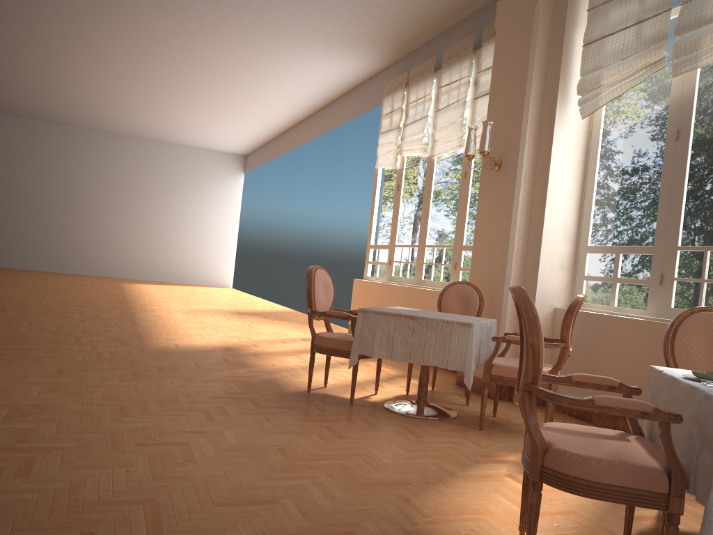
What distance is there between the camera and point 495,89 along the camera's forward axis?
5.42 metres

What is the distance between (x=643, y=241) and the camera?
4.40 metres

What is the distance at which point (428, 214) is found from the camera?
7.38 meters

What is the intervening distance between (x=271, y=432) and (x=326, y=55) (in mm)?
6966

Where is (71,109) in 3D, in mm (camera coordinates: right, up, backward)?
(-6740, 3922, -14594)

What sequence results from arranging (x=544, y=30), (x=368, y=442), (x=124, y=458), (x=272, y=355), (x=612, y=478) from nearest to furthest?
(x=612, y=478)
(x=124, y=458)
(x=368, y=442)
(x=544, y=30)
(x=272, y=355)

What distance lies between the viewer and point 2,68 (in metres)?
11.7

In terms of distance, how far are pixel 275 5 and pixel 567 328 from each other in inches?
221

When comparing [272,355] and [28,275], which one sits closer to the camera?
[272,355]

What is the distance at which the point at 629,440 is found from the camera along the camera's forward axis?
2.16 m

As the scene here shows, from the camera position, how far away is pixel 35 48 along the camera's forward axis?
33.4 feet

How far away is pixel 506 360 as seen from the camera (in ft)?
13.6

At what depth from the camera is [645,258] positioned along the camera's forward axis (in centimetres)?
437

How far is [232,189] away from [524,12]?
14.3 meters

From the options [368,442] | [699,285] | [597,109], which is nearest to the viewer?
[368,442]

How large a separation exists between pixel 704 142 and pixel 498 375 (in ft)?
6.66

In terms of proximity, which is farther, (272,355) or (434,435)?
(272,355)

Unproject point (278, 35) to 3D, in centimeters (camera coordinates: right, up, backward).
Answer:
(-106, 327, -842)

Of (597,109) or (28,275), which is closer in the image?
(597,109)

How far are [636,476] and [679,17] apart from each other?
343 centimetres

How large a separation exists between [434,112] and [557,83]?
2720 mm

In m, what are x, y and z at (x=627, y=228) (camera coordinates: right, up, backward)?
(1.99, 0.35, -4.55)

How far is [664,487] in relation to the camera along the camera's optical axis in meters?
1.83
